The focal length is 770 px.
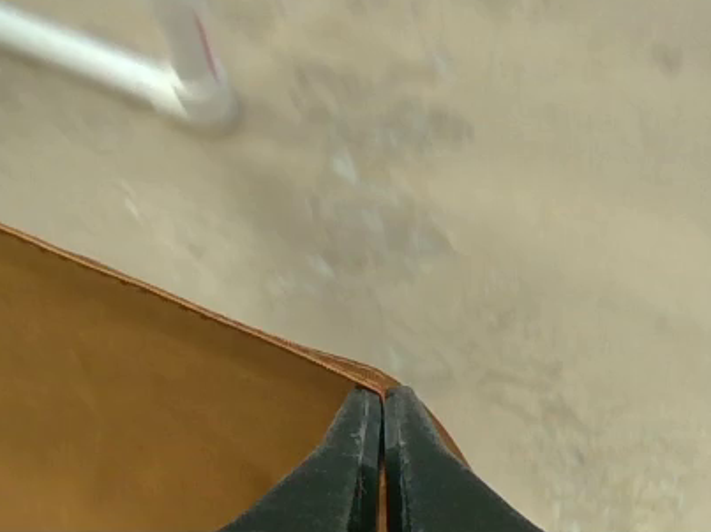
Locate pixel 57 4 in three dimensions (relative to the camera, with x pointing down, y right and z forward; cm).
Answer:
(-18.4, -21.0, 56.4)

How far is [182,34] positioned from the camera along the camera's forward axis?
0.43 meters

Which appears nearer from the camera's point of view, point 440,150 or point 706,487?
point 706,487

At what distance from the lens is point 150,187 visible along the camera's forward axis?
1.667ft

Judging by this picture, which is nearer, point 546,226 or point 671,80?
point 546,226

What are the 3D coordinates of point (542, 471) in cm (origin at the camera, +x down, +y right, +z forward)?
(11.9, 10.8, 43.1)

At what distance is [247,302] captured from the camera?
0.48 metres

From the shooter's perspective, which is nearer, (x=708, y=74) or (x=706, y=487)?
(x=706, y=487)

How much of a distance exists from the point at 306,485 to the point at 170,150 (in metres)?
0.45

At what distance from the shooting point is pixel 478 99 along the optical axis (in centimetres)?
52.5

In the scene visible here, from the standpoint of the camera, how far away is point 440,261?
48.2 centimetres

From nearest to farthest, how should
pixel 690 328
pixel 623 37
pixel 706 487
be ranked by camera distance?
pixel 706 487 → pixel 690 328 → pixel 623 37

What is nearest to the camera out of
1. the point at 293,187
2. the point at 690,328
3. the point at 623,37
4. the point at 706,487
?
the point at 706,487

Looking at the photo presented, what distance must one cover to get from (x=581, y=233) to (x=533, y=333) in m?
0.07

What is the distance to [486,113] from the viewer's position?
520 millimetres

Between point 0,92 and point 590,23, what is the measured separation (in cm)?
40.9

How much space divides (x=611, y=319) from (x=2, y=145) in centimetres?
41.1

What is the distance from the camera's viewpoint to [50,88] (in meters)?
0.54

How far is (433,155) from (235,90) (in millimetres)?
142

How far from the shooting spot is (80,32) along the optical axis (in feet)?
1.82

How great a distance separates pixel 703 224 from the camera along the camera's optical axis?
48.5 cm

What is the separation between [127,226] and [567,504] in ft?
1.05

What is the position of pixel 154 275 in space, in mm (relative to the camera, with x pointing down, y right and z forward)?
(7, -125, 486)
